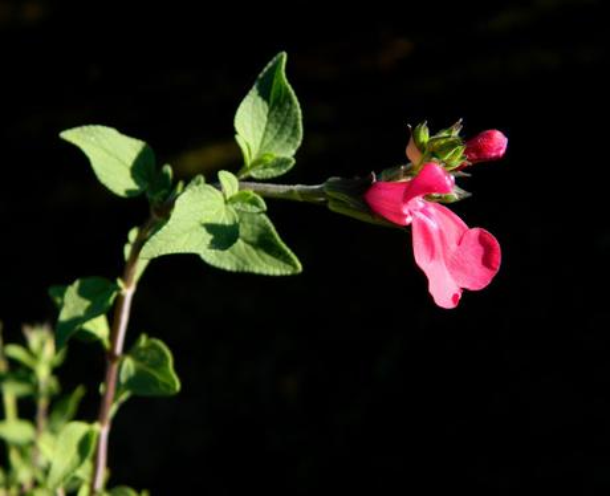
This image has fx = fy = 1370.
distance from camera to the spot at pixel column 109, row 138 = 10.4 in.
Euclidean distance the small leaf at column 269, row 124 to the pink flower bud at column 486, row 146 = 1.7 in.
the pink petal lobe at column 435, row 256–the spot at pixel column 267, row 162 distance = 1.6 in.
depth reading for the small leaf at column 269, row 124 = 10.3 in.
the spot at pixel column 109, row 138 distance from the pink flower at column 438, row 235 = 2.7 in.
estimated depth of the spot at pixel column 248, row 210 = 9.7 in.
